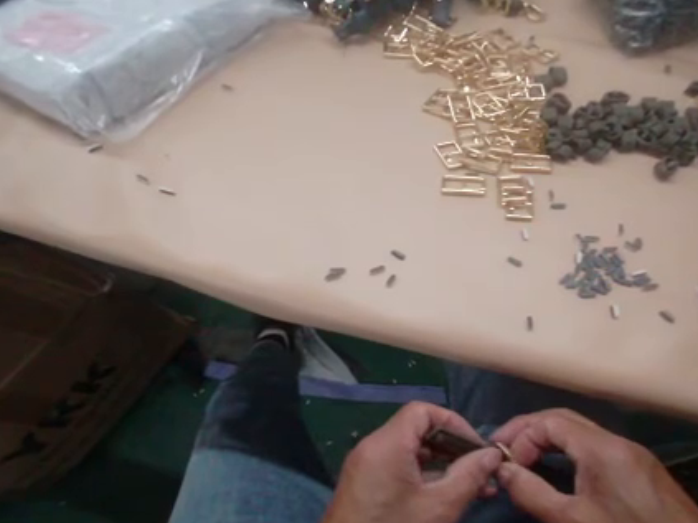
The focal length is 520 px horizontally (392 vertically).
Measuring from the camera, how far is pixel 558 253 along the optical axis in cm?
31.9

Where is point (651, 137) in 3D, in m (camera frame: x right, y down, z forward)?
(0.216, -0.115, 0.358)

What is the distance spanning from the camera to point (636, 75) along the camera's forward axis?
1.336 feet

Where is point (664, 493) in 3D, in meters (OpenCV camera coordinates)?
(0.132, 0.128, 0.197)

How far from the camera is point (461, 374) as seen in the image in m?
0.366

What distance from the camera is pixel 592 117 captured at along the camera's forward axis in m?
0.375

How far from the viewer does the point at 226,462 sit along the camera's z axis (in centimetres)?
51.0

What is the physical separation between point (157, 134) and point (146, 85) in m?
0.047

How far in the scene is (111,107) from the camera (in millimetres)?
397

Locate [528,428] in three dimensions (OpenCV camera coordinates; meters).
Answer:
(0.095, 0.117, 0.257)

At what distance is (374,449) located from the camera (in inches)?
8.92

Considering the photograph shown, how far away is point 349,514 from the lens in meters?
0.211

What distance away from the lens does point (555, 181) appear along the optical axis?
35.3 cm
